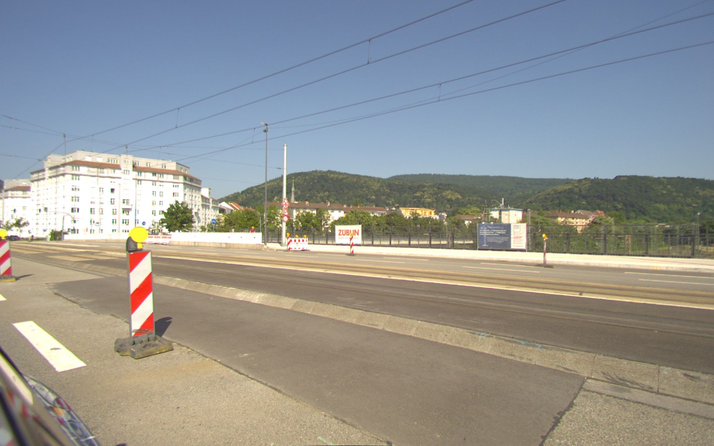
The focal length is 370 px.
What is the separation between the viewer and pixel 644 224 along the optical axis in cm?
2132

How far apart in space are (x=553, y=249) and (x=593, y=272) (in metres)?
10.6

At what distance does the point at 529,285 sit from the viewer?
28.5 feet

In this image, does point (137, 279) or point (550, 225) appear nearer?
point (137, 279)

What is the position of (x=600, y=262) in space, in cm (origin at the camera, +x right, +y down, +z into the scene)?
(1241, 197, 1853)

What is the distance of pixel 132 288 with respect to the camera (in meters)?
9.28

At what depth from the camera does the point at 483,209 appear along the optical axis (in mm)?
47405

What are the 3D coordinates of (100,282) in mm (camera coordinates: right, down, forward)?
(-7047, 1652, 10411)

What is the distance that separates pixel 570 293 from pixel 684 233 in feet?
61.0

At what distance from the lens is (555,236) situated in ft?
79.0

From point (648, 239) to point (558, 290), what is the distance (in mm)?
18366

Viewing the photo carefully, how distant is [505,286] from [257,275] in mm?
6465

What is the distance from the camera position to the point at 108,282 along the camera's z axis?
1039cm

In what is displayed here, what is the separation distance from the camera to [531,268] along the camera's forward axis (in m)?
16.4

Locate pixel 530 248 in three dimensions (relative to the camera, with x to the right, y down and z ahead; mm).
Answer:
(12267, 1798, 25414)

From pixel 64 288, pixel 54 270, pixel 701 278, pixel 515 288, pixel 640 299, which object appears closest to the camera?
pixel 640 299

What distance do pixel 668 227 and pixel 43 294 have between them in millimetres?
27688

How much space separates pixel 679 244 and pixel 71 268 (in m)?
29.3

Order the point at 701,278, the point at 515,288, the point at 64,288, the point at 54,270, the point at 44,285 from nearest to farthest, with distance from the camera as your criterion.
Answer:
the point at 515,288, the point at 64,288, the point at 44,285, the point at 701,278, the point at 54,270

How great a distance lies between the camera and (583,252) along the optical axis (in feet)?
76.2

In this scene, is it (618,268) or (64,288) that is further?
(618,268)

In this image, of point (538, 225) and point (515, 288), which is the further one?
point (538, 225)

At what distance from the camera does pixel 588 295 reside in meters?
7.27
